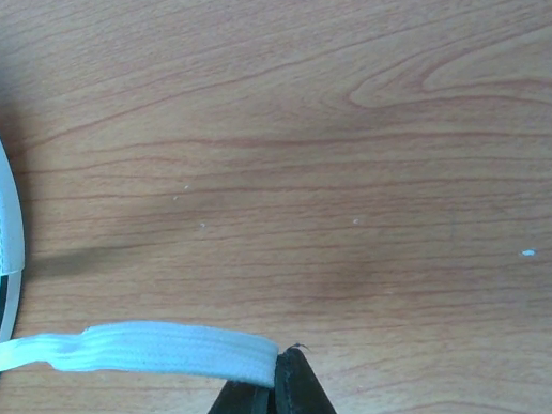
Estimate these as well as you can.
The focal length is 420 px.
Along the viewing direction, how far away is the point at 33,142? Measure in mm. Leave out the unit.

186

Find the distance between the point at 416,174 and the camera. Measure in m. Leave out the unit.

0.150

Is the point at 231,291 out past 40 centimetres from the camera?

nope

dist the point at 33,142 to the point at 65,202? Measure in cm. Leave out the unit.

3.3

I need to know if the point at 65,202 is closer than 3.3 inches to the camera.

nope

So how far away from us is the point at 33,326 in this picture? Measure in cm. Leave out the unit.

17.6

